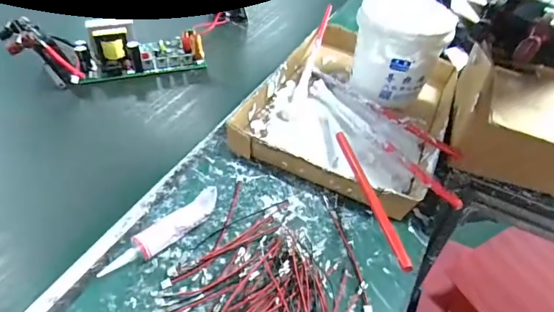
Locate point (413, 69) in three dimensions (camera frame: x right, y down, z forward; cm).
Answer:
(18.5, -11.7, 54.5)

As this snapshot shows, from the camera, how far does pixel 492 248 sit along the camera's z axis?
89.0cm

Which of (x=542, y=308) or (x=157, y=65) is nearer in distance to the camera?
(x=157, y=65)

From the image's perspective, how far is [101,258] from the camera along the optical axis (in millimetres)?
385

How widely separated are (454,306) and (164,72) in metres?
0.772

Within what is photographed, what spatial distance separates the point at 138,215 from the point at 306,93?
28.9cm

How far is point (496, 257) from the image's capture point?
88.5 cm

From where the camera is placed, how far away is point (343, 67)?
66.1 centimetres

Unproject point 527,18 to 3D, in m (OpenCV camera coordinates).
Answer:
(0.236, -0.130, 0.380)

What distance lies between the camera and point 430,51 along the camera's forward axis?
1.765 ft

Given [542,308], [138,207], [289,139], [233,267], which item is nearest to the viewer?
[233,267]

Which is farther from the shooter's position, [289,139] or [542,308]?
[542,308]

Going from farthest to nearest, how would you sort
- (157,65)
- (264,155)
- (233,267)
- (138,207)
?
(157,65) > (264,155) > (138,207) > (233,267)

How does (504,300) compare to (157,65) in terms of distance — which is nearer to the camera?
(157,65)

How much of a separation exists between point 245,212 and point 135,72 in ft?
1.063

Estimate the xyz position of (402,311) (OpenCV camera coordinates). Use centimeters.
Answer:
(11.4, 14.2, 36.8)

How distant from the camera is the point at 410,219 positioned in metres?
0.447

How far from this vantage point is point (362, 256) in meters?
0.407

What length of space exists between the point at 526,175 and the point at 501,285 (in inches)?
16.73

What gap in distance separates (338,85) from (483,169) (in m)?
0.255

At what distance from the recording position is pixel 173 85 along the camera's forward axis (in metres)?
0.627

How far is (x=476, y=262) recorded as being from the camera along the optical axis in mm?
893

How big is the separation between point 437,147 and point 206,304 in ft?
1.068
